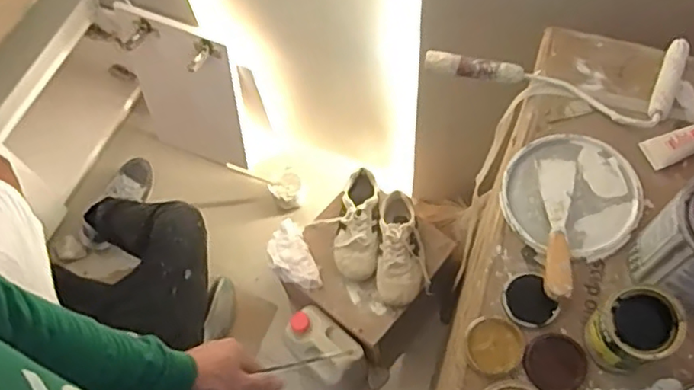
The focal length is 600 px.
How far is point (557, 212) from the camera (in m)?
0.635
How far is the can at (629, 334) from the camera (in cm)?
57.5
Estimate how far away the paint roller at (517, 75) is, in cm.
73.4
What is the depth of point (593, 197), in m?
0.659
